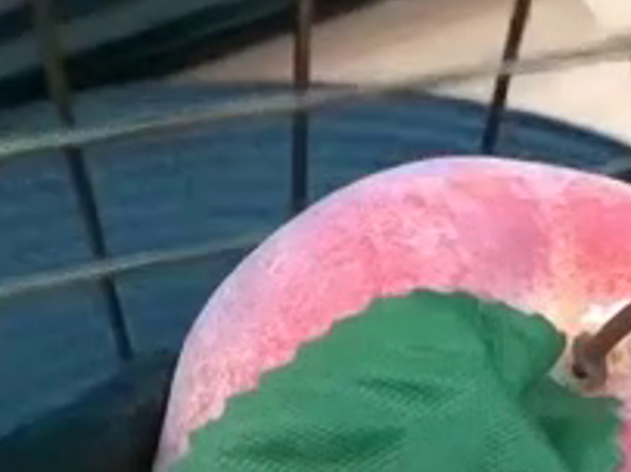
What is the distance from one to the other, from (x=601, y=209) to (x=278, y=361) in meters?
0.032

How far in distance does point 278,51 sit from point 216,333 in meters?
0.132

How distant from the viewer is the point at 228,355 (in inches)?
3.41

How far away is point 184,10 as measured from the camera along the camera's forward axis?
0.200 meters

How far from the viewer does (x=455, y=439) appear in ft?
0.234

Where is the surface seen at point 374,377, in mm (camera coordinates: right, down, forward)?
(5, 10, 75)

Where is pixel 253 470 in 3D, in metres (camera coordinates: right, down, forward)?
(-0.004, 0.017, 0.073)

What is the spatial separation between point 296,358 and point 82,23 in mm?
136

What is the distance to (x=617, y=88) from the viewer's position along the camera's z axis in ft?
0.718

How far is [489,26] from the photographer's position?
22.3cm

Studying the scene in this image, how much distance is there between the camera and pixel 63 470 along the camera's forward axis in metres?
0.080

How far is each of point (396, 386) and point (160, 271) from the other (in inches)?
4.72

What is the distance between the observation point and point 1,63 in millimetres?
191

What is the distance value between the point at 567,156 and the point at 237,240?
73 millimetres

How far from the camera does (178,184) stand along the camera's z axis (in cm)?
19.7

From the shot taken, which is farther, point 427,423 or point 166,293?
point 166,293

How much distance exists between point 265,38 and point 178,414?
5.39 inches

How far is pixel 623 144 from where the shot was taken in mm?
210

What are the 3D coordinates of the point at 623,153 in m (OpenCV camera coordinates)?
(0.065, -0.017, 0.208)
